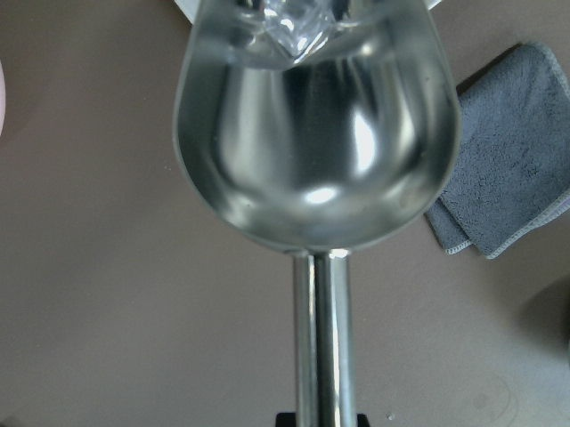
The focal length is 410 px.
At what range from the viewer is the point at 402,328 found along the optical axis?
0.355 m

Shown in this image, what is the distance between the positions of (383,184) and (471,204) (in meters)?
0.195

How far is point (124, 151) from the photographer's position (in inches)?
11.98

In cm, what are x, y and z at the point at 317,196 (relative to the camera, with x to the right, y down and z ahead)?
(1.2, -0.6, 15.2)

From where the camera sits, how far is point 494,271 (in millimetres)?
347

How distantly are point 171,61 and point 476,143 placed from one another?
9.10 inches

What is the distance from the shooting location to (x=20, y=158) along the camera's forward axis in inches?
11.89

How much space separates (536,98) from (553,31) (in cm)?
4.9

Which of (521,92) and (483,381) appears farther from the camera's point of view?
(483,381)

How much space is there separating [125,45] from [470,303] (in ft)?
1.114

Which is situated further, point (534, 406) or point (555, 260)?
point (534, 406)

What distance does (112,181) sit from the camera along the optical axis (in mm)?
310

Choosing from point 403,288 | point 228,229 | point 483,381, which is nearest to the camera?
point 228,229

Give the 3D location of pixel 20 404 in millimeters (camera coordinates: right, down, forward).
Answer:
(-231, 167, 356)

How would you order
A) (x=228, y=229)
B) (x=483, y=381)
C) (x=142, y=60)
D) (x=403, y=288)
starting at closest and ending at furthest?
(x=142, y=60), (x=228, y=229), (x=403, y=288), (x=483, y=381)

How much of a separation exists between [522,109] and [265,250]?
22.1 centimetres

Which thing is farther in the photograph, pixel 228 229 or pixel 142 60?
pixel 228 229

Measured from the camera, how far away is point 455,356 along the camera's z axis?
36.6 centimetres

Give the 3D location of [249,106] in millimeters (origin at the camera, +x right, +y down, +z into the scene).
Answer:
(-14, -41, 161)

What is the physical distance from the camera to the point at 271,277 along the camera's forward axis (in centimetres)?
33.7

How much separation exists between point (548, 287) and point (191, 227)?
0.306 meters

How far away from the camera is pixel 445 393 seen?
375 mm

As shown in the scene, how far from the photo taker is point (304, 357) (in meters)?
0.103
